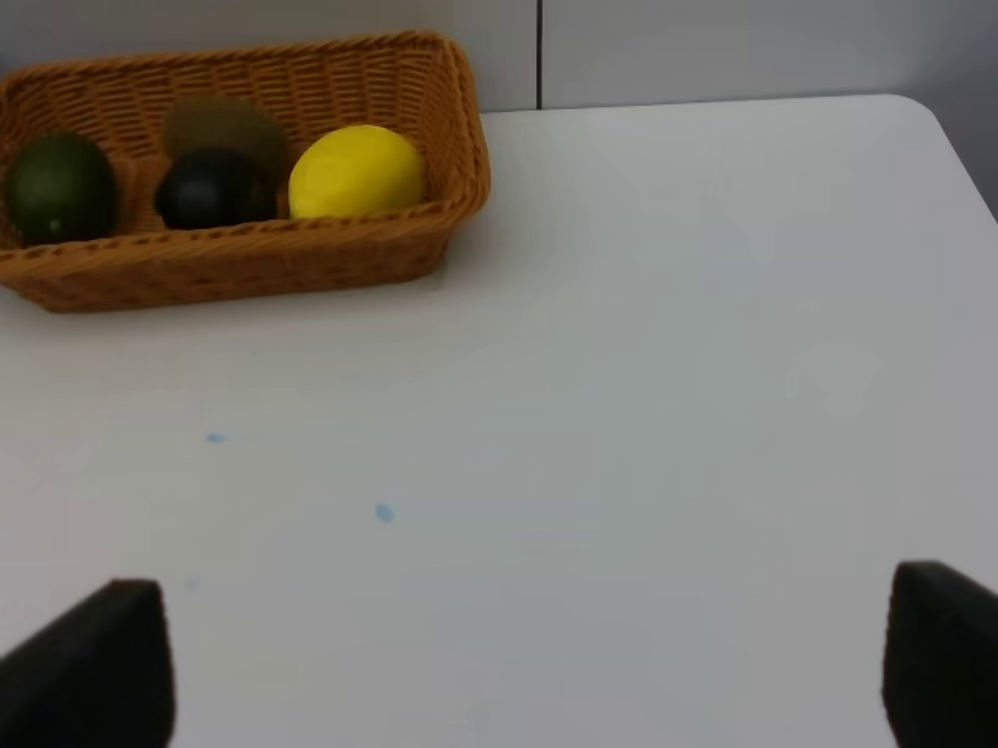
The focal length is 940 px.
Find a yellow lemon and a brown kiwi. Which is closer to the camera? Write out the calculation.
Yellow lemon: pixel (356, 173), depth ≈ 51.5 cm
Brown kiwi: pixel (228, 123), depth ≈ 57.7 cm
Depths: 51.5 < 57.7
Closer to the camera: yellow lemon
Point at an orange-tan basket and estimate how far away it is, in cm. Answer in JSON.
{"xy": [234, 257], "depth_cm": 48.8}
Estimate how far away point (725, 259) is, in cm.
56.3
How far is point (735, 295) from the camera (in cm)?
54.1
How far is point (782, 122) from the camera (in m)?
0.655
